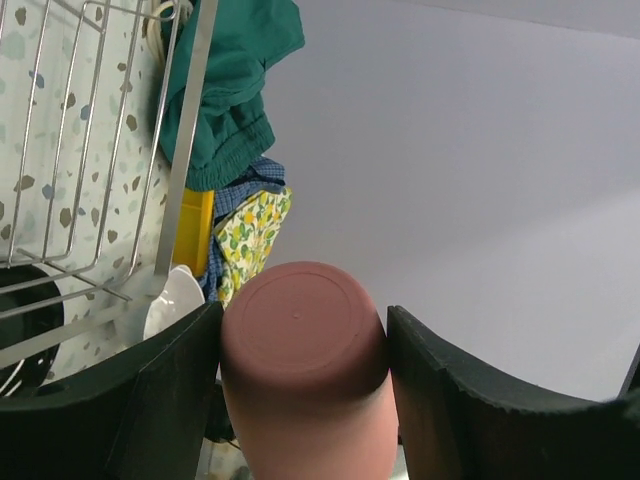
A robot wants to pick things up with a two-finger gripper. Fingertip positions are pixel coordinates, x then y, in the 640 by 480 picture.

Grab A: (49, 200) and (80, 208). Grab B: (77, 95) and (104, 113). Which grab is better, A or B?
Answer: A

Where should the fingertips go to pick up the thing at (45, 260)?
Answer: [[46, 194], [83, 207]]

